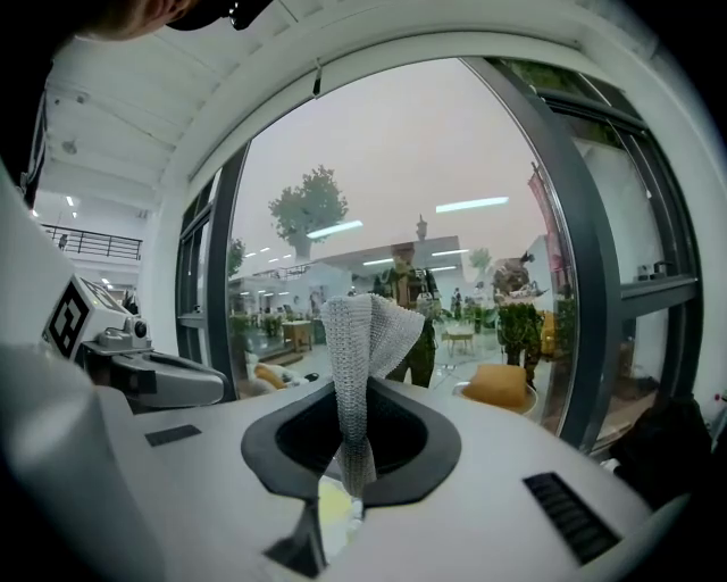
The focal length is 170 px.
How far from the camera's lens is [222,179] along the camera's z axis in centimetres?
85.7

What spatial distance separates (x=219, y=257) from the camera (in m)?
0.874
